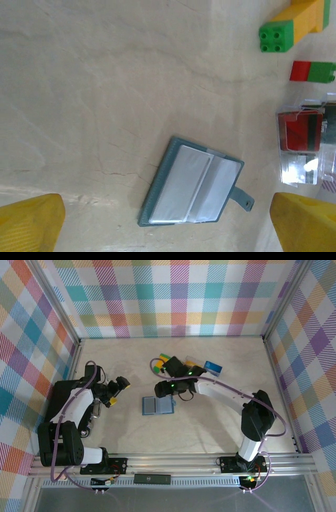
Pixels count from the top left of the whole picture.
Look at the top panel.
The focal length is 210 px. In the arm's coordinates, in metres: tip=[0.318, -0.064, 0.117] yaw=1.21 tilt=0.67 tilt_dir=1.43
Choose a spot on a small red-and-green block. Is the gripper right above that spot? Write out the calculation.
Small red-and-green block: at (312, 71)
Spot straight below the gripper: (91, 140)
Offset right in the image ≈ 0.341 m
Offset up in the image ≈ 0.043 m
Image right, in the arm's axes = (cos(yaw), sin(yaw)) = (cos(1.21), sin(1.21)) = (0.353, 0.936)
Image up, in the arm's axes = (-sin(yaw), cos(yaw)) = (-0.936, 0.353)
Move = offset right × image right + offset up × image up = 0.341 × (0.353, 0.936) + 0.043 × (-0.936, 0.353) = (0.080, 0.334) m
Target = tip + move = (0.318, -0.064) + (0.080, 0.334) = (0.398, 0.270) m
Length of the move = √(0.080² + 0.334²) = 0.343 m
Lined up (within 0.02 m)? 0.343 ≥ 0.02, so no
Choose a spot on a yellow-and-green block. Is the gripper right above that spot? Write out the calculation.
Yellow-and-green block: at (299, 21)
Spot straight below the gripper: (91, 140)
Offset right in the image ≈ 0.247 m
Offset up in the image ≈ 0.105 m
Image right, in the arm's axes = (cos(yaw), sin(yaw)) = (cos(1.21), sin(1.21)) = (0.353, 0.936)
Image up, in the arm's axes = (-sin(yaw), cos(yaw)) = (-0.936, 0.353)
Move = offset right × image right + offset up × image up = 0.247 × (0.353, 0.936) + 0.105 × (-0.936, 0.353) = (-0.011, 0.268) m
Target = tip + move = (0.318, -0.064) + (-0.011, 0.268) = (0.307, 0.204) m
Length of the move = √((-0.011)² + 0.268²) = 0.268 m
Lined up (within 0.02 m)? 0.268 ≥ 0.02, so no
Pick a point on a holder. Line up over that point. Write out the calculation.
Holder: at (194, 184)
Spot straight below the gripper: (91, 140)
Offset right in the image ≈ 0.113 m
Offset up in the image ≈ -0.084 m
Image right, in the arm's axes = (cos(yaw), sin(yaw)) = (cos(1.21), sin(1.21)) = (0.353, 0.936)
Image up, in the arm's axes = (-sin(yaw), cos(yaw)) = (-0.936, 0.353)
Move = offset right × image right + offset up × image up = 0.113 × (0.353, 0.936) + (-0.084) × (-0.936, 0.353) = (0.119, 0.076) m
Target = tip + move = (0.318, -0.064) + (0.119, 0.076) = (0.437, 0.012) m
Length of the move = √(0.119² + 0.076²) = 0.141 m
Lined up before the move (within 0.02 m)? 0.141 ≥ 0.02, so no
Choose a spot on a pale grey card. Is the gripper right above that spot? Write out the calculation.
Pale grey card: at (181, 181)
Spot straight below the gripper: (91, 140)
Offset right in the image ≈ 0.092 m
Offset up in the image ≈ -0.072 m
Image right, in the arm's axes = (cos(yaw), sin(yaw)) = (cos(1.21), sin(1.21)) = (0.353, 0.936)
Image up, in the arm's axes = (-sin(yaw), cos(yaw)) = (-0.936, 0.353)
Move = offset right × image right + offset up × image up = 0.092 × (0.353, 0.936) + (-0.072) × (-0.936, 0.353) = (0.100, 0.061) m
Target = tip + move = (0.318, -0.064) + (0.100, 0.061) = (0.418, -0.003) m
Length of the move = √(0.100² + 0.061²) = 0.117 m
Lined up (within 0.02 m)? 0.117 ≥ 0.02, so no
